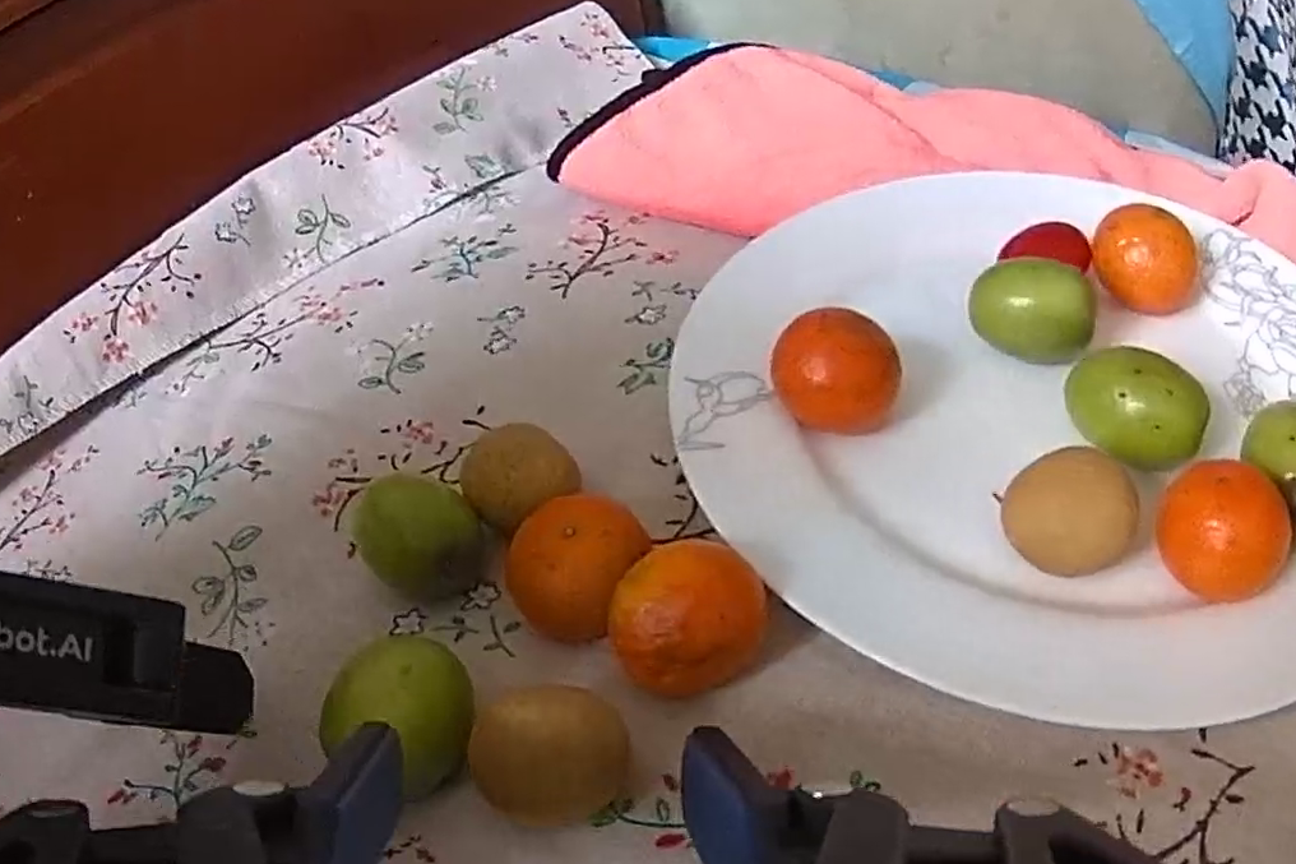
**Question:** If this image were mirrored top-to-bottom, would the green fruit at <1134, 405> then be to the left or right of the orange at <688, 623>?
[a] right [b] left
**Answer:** [a]

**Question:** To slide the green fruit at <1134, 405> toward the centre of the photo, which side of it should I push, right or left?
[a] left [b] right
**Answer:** [b]

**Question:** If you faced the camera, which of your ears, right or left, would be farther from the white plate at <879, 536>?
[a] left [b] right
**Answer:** [b]

